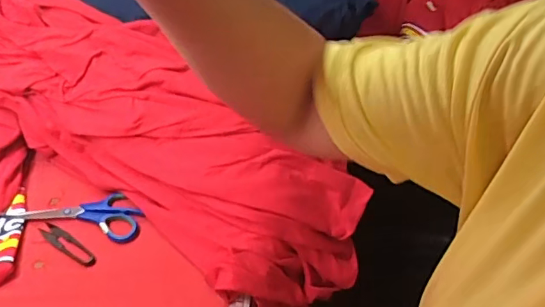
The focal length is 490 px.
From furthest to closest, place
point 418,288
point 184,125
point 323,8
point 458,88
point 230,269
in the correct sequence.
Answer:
point 418,288
point 323,8
point 184,125
point 230,269
point 458,88

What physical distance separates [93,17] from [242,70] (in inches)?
17.76

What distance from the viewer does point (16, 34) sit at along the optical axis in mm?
683

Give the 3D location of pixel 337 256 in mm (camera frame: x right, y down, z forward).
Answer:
(91, 144, 688)

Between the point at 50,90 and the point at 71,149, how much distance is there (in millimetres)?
86

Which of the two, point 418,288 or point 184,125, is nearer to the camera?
point 184,125

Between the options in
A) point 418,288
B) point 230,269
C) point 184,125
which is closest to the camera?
point 230,269

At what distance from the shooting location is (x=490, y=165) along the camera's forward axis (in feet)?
0.894

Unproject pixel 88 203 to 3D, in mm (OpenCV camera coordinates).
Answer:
(-243, 66, 649)

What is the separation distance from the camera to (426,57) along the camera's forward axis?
11.66 inches

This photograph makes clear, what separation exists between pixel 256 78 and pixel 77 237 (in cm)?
39.9

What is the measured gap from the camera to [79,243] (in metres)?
0.618

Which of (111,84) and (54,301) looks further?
(111,84)

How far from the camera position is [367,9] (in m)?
0.775

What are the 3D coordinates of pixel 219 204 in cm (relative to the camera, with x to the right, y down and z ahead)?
(-6.6, 6.4, 61.6)

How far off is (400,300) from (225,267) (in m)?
0.740

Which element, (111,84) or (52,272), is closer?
(52,272)

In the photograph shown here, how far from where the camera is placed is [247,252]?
1.950 feet

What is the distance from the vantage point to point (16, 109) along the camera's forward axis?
26.55 inches

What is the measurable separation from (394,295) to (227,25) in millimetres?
996

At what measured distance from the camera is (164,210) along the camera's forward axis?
2.049ft

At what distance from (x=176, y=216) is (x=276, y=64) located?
1.096ft

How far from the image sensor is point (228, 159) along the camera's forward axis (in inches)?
24.92
